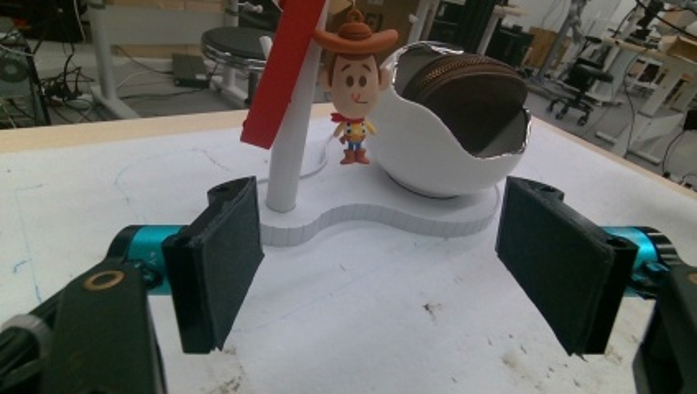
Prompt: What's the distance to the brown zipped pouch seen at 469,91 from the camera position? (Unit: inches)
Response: 10.8 inches.

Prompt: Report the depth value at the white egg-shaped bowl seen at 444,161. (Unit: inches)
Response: 9.9 inches.

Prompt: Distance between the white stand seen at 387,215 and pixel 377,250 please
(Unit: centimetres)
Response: 3.4 centimetres.

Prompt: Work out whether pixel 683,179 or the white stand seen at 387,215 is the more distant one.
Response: Pixel 683,179.

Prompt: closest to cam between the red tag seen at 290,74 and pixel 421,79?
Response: The red tag seen at 290,74.

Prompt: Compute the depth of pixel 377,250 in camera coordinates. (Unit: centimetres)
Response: 25.2 centimetres.

